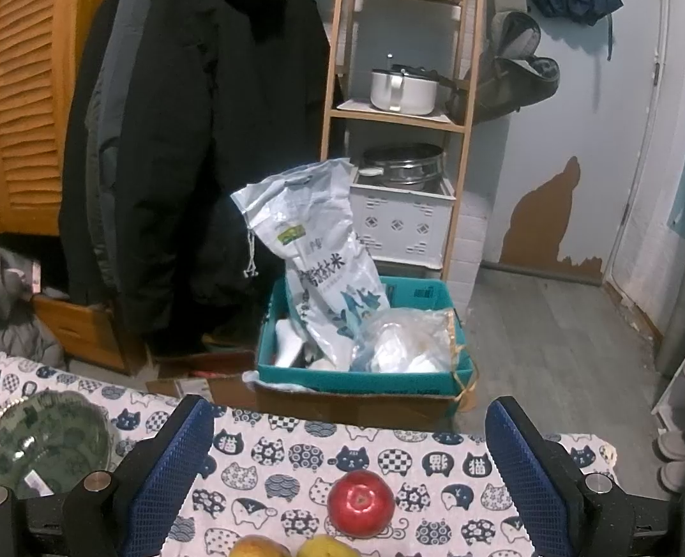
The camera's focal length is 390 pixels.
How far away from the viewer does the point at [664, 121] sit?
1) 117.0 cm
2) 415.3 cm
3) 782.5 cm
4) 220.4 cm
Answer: 1) 117.0 cm
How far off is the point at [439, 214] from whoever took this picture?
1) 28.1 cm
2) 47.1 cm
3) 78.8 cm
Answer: 3) 78.8 cm
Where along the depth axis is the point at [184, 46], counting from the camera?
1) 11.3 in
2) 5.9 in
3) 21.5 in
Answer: 3) 21.5 in
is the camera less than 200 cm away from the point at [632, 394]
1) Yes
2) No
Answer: 1) Yes
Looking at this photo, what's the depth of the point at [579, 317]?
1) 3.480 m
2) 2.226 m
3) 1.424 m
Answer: 3) 1.424 m
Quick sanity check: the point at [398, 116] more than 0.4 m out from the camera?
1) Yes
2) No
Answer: 1) Yes
